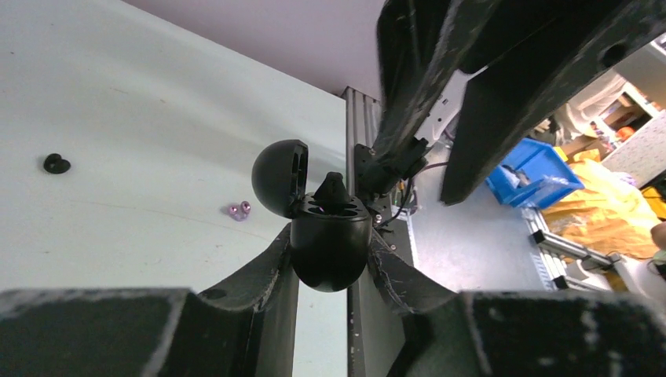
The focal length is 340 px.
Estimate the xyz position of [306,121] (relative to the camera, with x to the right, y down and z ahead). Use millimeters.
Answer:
(-57, -134, 674)

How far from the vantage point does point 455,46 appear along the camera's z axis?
0.385 ft

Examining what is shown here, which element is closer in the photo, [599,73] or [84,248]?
[599,73]

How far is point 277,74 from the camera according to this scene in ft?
2.398

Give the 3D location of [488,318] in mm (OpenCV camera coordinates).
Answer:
(15, 13, 34)

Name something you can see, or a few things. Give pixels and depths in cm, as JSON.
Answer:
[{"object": "table", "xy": [117, 94], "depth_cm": 49.8}, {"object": "black earbud", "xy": [334, 188], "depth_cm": 12.0}, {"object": "charging case", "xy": [331, 255], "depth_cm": 9.4}, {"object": "lilac earbud", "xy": [238, 210], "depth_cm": 46.9}]

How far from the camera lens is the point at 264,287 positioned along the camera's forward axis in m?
0.079

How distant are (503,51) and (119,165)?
1.479 feet

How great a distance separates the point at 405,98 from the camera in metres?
0.130

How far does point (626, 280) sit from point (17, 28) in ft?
4.303

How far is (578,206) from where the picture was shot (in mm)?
1163

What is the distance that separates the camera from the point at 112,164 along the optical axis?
0.427 meters

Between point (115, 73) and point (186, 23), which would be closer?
point (115, 73)

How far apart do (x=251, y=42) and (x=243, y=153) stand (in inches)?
13.42

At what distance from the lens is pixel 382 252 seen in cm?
10.5

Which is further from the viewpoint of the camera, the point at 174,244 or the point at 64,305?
the point at 174,244

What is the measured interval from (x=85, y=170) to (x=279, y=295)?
0.442m

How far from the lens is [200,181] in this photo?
473 mm
